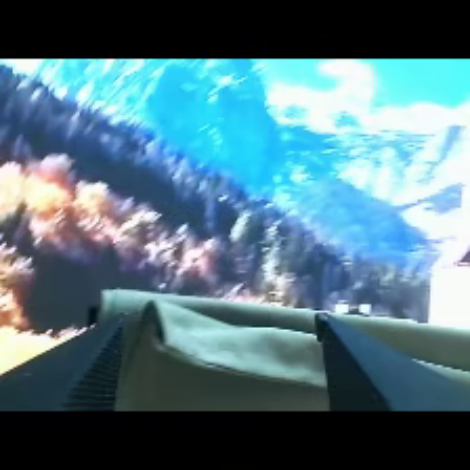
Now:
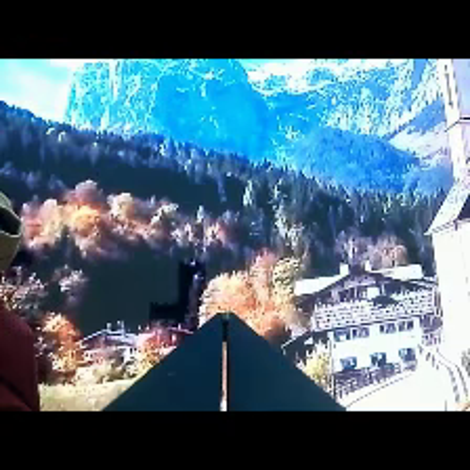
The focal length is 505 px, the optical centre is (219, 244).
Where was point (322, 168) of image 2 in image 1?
[324, 222]
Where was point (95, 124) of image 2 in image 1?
[74, 95]
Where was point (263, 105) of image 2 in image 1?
[275, 134]
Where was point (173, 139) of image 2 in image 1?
[165, 140]
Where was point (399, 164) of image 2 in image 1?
[406, 241]
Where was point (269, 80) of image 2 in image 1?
[288, 109]
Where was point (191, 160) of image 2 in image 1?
[183, 170]
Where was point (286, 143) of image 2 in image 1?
[292, 183]
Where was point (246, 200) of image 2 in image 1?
[234, 232]
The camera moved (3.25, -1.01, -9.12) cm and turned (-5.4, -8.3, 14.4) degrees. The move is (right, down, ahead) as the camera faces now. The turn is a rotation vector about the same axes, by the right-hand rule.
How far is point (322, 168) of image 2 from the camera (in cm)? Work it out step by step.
Same point in image 1: (324, 222)
Lens distortion: small
With the camera's turn undone = (324, 222) rotated by (5.4, 8.3, -14.4) degrees = (389, 136)
Shift in x = 389 - 322 = 67 px
Pixels from centre = 389 - 219 = 170 px
Depth = (focal length * move right - pixels from centre * move ahead) / shift = (505 * 3.25 - 170 * (-9.12)) / 67 = (1641.25 - (-1550.4)) / 67 = 3191.65 / 67 = 47.6 cm
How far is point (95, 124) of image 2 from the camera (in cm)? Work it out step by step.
Same point in image 1: (74, 95)
Lens distortion: small
With the camera's turn undone = (74, 95) rotated by (5.4, 8.3, -14.4) degrees = (109, 80)
Shift in y = 80 - 124 = -44 px
Pixels from centre = 80 - 244 = -164 px
Depth = (focal length * move down - pixels from centre * move ahead) / shift = (505 * (-1.01) - (-164) * (-9.12)) / (-44) = (-510.05 - 1495.68) / (-44) = -2005.73 / (-44) = 45.6 cm
